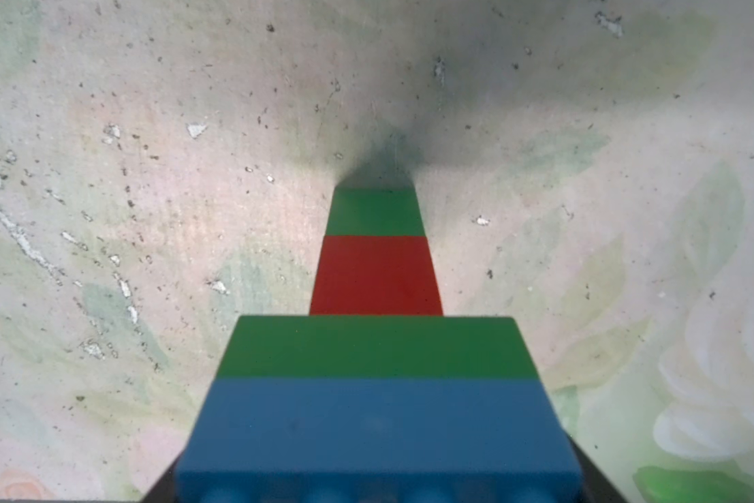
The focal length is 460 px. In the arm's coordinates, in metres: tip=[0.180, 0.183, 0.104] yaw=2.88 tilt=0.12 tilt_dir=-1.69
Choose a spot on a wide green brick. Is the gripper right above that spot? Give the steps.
Wide green brick: pixel (377, 347)
Spot straight below the gripper: (372, 235)
Error right in the image ~ 0.002 m
Error up in the image ~ 0.024 m, ignoring height (the point only appears below the landing spot because of the viewpoint)
Image right, in the arm's axes = (cos(yaw), sin(yaw)) = (cos(2.88), sin(2.88)) = (-0.966, 0.259)
Image up, in the arm's axes = (-sin(yaw), cos(yaw)) = (-0.259, -0.966)
Move = error right * image right + error up * image up = 0.002 * (-0.966, 0.259) + 0.024 * (-0.259, -0.966) = (-0.008, -0.023) m
Goal = tip + move = (0.180, 0.183) + (-0.008, -0.023) = (0.172, 0.160) m
Distance to move = sqrt((-0.008)**2 + (-0.023)**2) = 0.024 m
Lined up (within 0.02 m)? 0.024 >= 0.02, so no
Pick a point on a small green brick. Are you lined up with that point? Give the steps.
Small green brick: pixel (375, 212)
Spot straight below the gripper: (372, 235)
Error right in the image ~ 0.000 m
Error up in the image ~ 0.018 m
Image right, in the arm's axes = (cos(yaw), sin(yaw)) = (cos(2.88), sin(2.88)) = (-0.966, 0.259)
Image up, in the arm's axes = (-sin(yaw), cos(yaw)) = (-0.259, -0.966)
Move = error right * image right + error up * image up = 0.000 * (-0.966, 0.259) + 0.018 * (-0.259, -0.966) = (-0.005, -0.017) m
Goal = tip + move = (0.180, 0.183) + (-0.005, -0.017) = (0.175, 0.166) m
Distance to move = sqrt((-0.005)**2 + (-0.017)**2) = 0.018 m
Lined up (within 0.02 m)? 0.018 < 0.02, so yes
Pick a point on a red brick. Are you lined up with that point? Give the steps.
Red brick: pixel (377, 275)
Spot straight below the gripper: (372, 235)
Error right in the image ~ 0.002 m
Error up in the image ~ 0.016 m, ignoring height (the point only appears below the landing spot because of the viewpoint)
Image right, in the arm's axes = (cos(yaw), sin(yaw)) = (cos(2.88), sin(2.88)) = (-0.966, 0.259)
Image up, in the arm's axes = (-sin(yaw), cos(yaw)) = (-0.259, -0.966)
Move = error right * image right + error up * image up = 0.002 * (-0.966, 0.259) + 0.016 * (-0.259, -0.966) = (-0.006, -0.015) m
Goal = tip + move = (0.180, 0.183) + (-0.006, -0.015) = (0.174, 0.168) m
Distance to move = sqrt((-0.006)**2 + (-0.015)**2) = 0.016 m
Lined up (within 0.02 m)? 0.016 < 0.02, so yes
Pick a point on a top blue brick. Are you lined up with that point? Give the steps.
Top blue brick: pixel (377, 429)
Spot straight below the gripper: (372, 235)
Error right in the image ~ 0.001 m
Error up in the image ~ 0.023 m, ignoring height (the point only appears below the landing spot because of the viewpoint)
Image right, in the arm's axes = (cos(yaw), sin(yaw)) = (cos(2.88), sin(2.88)) = (-0.966, 0.259)
Image up, in the arm's axes = (-sin(yaw), cos(yaw)) = (-0.259, -0.966)
Move = error right * image right + error up * image up = 0.001 * (-0.966, 0.259) + 0.023 * (-0.259, -0.966) = (-0.007, -0.022) m
Goal = tip + move = (0.180, 0.183) + (-0.007, -0.022) = (0.173, 0.161) m
Distance to move = sqrt((-0.007)**2 + (-0.022)**2) = 0.023 m
Lined up (within 0.02 m)? 0.023 >= 0.02, so no
